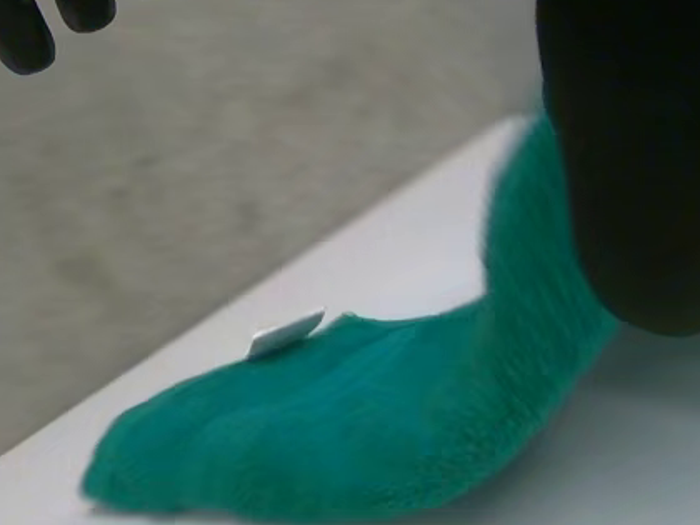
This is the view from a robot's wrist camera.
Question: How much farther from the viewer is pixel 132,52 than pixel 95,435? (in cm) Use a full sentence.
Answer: The depth gap between pixel 95,435 and the farther pixel 132,52 is 8.6cm.

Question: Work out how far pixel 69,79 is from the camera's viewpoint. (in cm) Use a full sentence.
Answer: From the lens, pixel 69,79 is about 57.0cm away.

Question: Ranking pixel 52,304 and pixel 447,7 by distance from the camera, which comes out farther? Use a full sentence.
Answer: In terms of distance to the camera, between pixel 52,304 and pixel 447,7 the larger belongs to pixel 447,7.

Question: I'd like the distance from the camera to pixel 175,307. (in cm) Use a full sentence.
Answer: The distance between the camera and pixel 175,307 comes out to 64.4cm.

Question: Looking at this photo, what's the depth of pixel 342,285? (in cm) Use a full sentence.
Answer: Along the camera's viewing axis, pixel 342,285 is 62.8cm out.

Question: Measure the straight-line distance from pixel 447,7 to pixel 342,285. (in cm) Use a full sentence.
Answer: From pixel 447,7 to pixel 342,285 it is 45.4cm.

